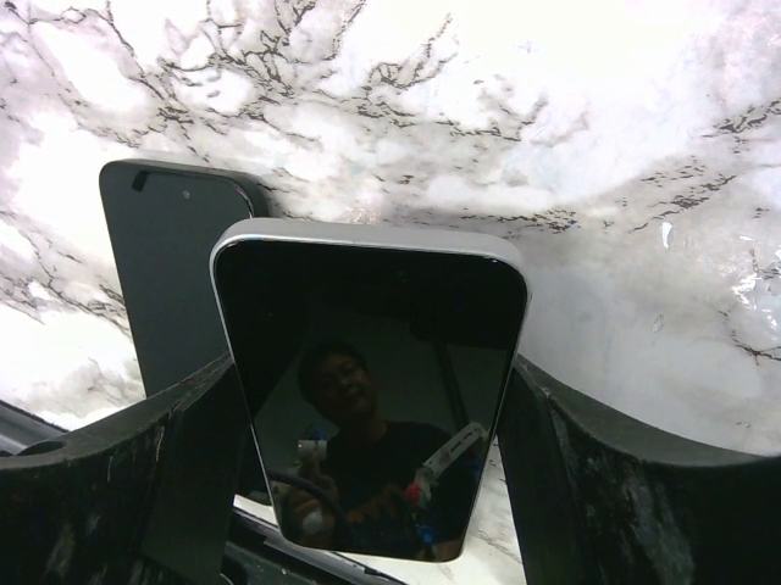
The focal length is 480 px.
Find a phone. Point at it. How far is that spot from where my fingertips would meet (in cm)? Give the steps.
Where the fingertips would meet: at (374, 358), depth: about 14.9 cm
Phone: at (375, 335), depth: about 11.6 cm
Ahead = object depth - fingertip depth = 11.6 - 14.9 = -3.3 cm
Right of the fingertips: about 0.2 cm
Down from the fingertips: about -1.0 cm
Straight-line distance = sqrt(ahead^2 + right^2 + down^2) = sqrt((-3.3)^2 + 0.2^2 + (-1.0)^2) = 3.5 cm
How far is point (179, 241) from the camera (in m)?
0.17
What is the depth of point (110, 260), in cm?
20.3
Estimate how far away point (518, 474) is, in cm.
11.9
